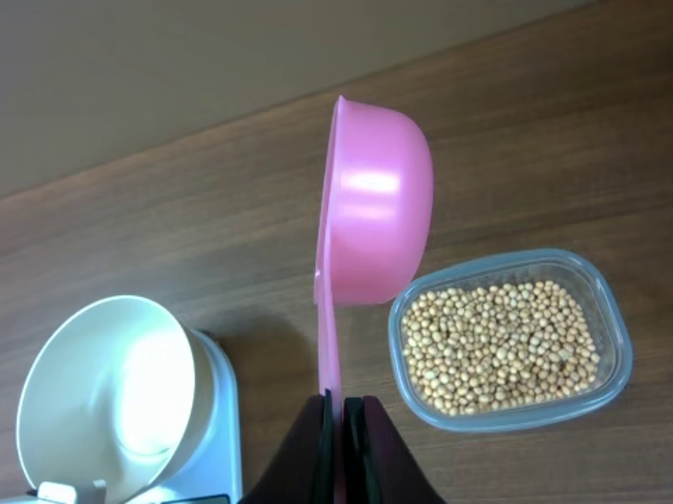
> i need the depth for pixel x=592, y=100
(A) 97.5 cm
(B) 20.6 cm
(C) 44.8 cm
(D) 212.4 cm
C
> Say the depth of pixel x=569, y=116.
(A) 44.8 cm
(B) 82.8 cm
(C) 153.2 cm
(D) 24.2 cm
A
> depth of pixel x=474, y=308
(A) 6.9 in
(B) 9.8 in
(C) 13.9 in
C
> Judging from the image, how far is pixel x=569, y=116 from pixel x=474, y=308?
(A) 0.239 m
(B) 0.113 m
A
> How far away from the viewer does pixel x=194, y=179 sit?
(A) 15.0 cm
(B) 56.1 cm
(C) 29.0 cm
B
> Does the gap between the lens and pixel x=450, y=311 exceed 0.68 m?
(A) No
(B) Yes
A
